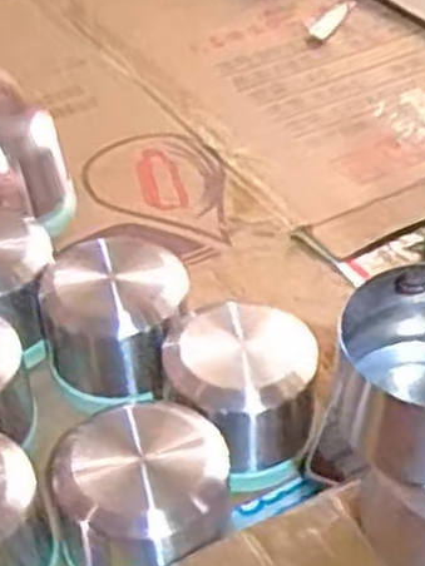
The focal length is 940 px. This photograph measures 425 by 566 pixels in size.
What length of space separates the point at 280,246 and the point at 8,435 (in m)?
0.33

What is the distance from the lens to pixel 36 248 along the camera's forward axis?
70.1 cm

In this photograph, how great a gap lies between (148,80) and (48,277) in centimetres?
38.1

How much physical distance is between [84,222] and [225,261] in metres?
0.13

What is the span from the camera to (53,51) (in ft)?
3.15

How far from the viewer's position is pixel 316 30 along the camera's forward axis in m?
1.05

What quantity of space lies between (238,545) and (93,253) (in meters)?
0.23

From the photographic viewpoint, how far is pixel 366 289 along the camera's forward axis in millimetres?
498

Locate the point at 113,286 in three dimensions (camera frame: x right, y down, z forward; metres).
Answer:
(-0.065, 0.003, 0.622)

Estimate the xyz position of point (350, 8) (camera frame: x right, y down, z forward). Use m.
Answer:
(0.158, -0.313, 1.092)

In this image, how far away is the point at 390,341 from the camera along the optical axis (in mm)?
539

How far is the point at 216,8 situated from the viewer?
1063 millimetres

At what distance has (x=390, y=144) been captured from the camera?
0.92 m

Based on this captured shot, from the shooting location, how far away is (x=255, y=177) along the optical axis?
2.859 ft

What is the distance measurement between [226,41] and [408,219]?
1.042 feet

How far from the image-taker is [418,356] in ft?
1.77

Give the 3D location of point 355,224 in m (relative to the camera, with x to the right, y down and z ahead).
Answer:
(0.126, -0.051, 0.829)
